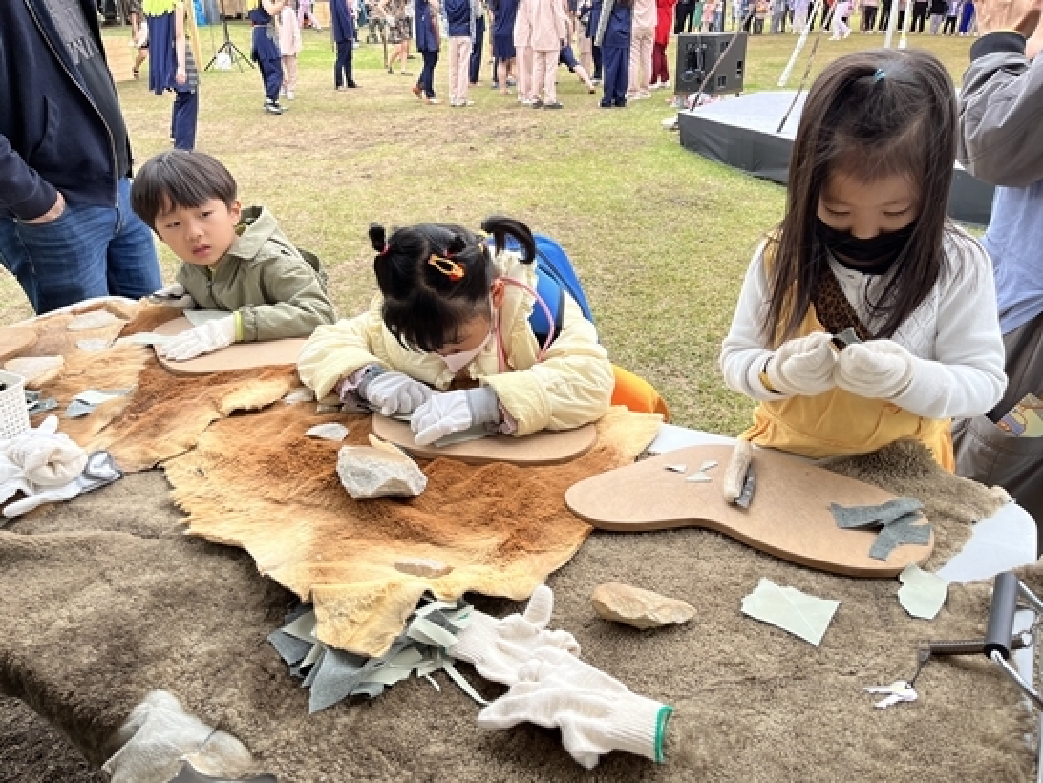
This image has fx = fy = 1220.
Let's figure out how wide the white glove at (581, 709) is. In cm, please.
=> 8.2 centimetres.
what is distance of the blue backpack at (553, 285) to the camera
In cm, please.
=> 175.5 centimetres.
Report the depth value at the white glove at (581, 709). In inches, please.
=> 44.5 inches.
